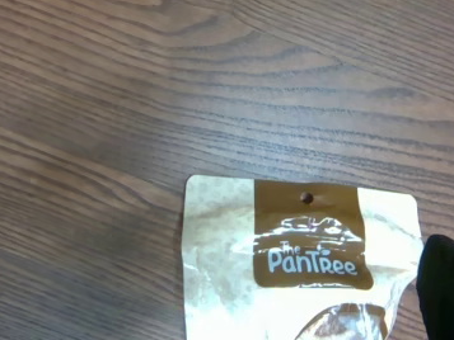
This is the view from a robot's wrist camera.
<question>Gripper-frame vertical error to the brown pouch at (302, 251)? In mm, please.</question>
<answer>111 down</answer>
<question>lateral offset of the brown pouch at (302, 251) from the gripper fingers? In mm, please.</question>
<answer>65 to the right</answer>
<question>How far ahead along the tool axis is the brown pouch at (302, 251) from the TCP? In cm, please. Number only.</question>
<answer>11.4</answer>
